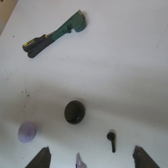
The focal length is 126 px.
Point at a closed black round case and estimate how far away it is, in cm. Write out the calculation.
Location: (75, 111)
Opposite edges: (65, 108), (84, 116)
Size in the image = √((84 - 65)² + (116 - 108)²) = 21 px
True size ≈ 4.8 cm
Depth = focal length · true size / size in the image = 126 · 4.8 / 21 = 28.8 cm
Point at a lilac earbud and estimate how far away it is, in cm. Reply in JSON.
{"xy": [80, 165], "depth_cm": 24.3}
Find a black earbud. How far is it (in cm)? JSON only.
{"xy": [111, 138], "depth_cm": 23.3}
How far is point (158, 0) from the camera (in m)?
0.30
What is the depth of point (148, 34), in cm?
28.3
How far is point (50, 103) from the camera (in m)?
0.33
